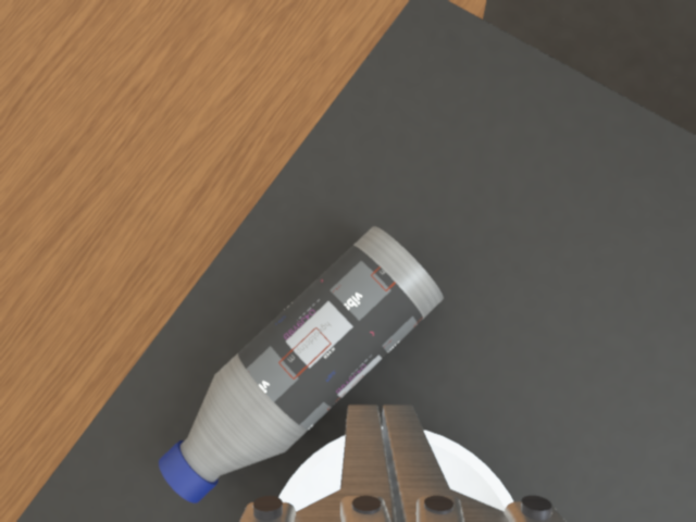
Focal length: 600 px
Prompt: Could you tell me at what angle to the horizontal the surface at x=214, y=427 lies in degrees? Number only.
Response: 26

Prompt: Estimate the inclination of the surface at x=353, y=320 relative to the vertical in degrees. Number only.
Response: 76

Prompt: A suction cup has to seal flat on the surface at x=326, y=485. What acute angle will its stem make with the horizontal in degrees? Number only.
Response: 38

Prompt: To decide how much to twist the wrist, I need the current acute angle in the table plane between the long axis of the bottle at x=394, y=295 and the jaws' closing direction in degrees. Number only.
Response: 43

